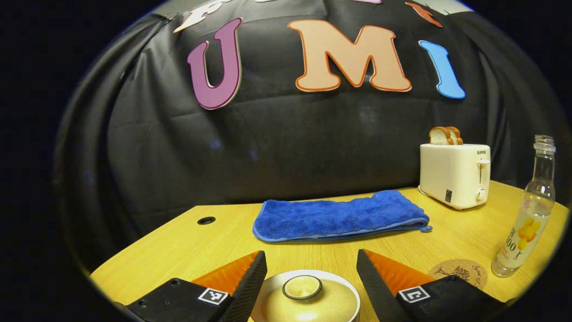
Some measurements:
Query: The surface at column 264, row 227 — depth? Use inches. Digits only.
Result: 11.5
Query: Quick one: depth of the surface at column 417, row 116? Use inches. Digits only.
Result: 15.6
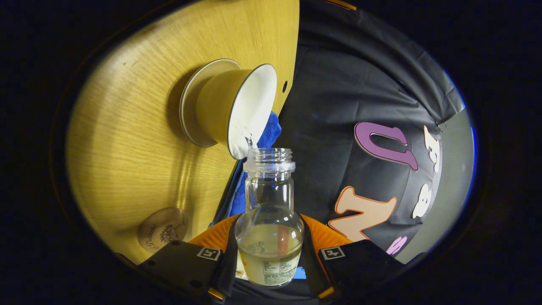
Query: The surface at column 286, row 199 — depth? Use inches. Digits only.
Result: 3.9
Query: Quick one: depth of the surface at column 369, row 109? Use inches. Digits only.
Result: 18.0
